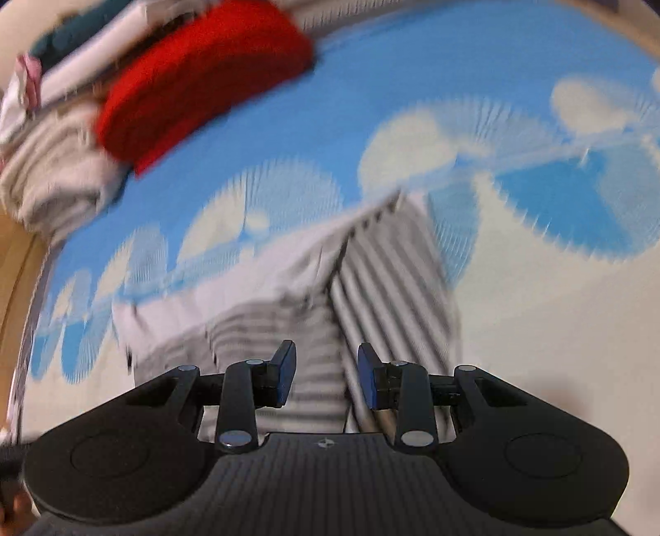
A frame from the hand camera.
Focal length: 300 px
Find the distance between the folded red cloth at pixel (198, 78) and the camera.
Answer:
53.8 cm
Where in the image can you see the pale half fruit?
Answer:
pale half fruit not visible
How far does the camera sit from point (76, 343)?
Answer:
50.2 cm
